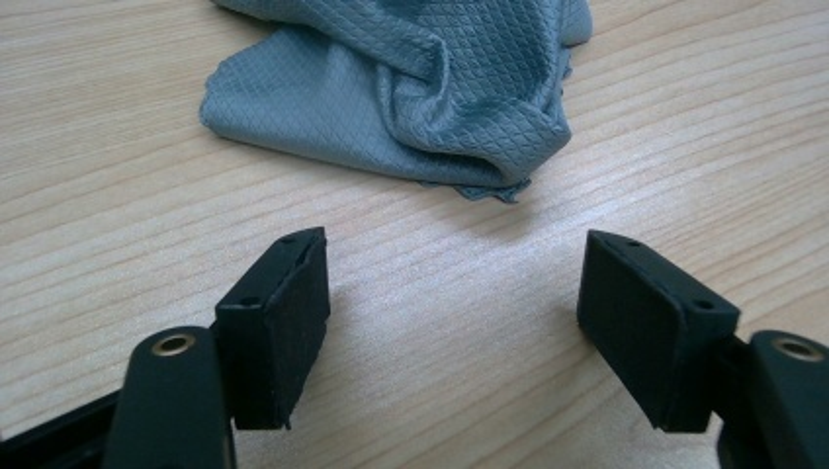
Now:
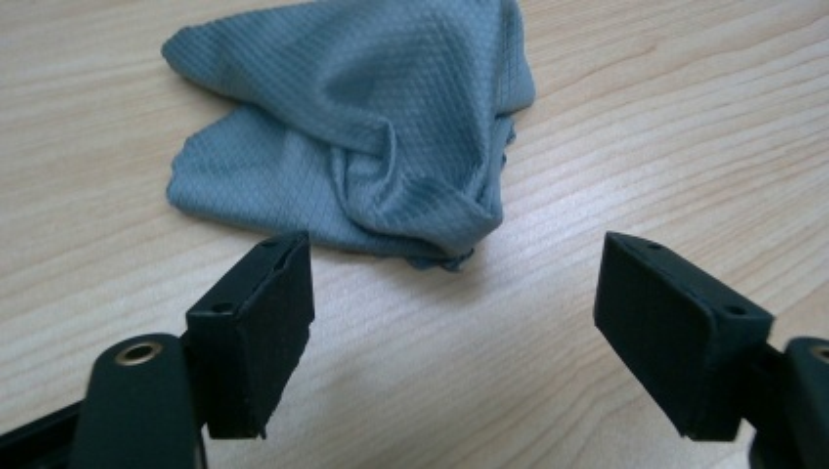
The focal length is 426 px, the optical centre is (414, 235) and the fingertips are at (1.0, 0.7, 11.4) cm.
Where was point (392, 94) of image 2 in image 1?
[445, 10]
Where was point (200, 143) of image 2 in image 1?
[235, 64]
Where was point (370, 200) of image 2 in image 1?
[422, 117]
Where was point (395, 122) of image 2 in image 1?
[448, 41]
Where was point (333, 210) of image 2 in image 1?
[378, 131]
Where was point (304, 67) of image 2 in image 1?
out of view
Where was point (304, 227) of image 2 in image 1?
[346, 149]
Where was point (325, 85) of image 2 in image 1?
out of view
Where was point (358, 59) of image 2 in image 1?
out of view
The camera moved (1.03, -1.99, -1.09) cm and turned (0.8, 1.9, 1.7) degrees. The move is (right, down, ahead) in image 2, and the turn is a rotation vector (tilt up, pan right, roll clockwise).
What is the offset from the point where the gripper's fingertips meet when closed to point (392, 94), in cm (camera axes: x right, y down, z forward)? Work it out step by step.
Match in image 1: (445, 10)
Lens distortion: small
Without the rotation = (445, 10) rotated by (-0.8, -1.9, -1.7) degrees = (424, 17)
Parallax in y = 17 - 94 = -77 px
Pixels from centre = 17 - 235 = -218 px
Depth = (focal length * move down - pixels from centre * move ahead) / parallax = (426 * (-1.99) - (-218) * (-1.09)) / (-77) = (-847.74 - 237.62) / (-77) = -1085.36 / (-77) = 14.1 cm
Right of the camera = (x - centre x) * depth / focal length = (392 - 414) * 14.1 / 426 = -0.7 cm
Down from the camera = (y - centre y) * depth / focal length = (94 - 235) * 14.1 / 426 = -4.7 cm
Offset = (right, down, depth) - fingertips = (-0.7, -4.7, 14.1) - (1.0, 0.7, 11.4) = (-1.7, -5.4, 2.7) cm
Between the fingers? no
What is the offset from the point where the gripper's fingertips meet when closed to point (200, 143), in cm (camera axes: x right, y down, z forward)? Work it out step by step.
Match in image 1: (235, 64)
Lens distortion: small
Without the rotation = (235, 64) rotated by (-0.8, -1.9, -1.7) degrees = (214, 74)
Parallax in y = 74 - 143 = -69 px
Pixels from centre = 74 - 235 = -161 px
Depth = (focal length * move down - pixels from centre * move ahead) / parallax = (426 * (-1.99) - (-161) * (-1.09)) / (-69) = (-847.74 - 175.49) / (-69) = -1023.23 / (-69) = 14.8 cm
Right of the camera = (x - centre x) * depth / focal length = (200 - 414) * 14.8 / 426 = -7.4 cm
Down from the camera = (y - centre y) * depth / focal length = (143 - 235) * 14.8 / 426 = -3.2 cm
Offset = (right, down, depth) - fingertips = (-7.4, -3.2, 14.8) - (1.0, 0.7, 11.4) = (-8.4, -3.9, 3.4) cm
Between the fingers? no
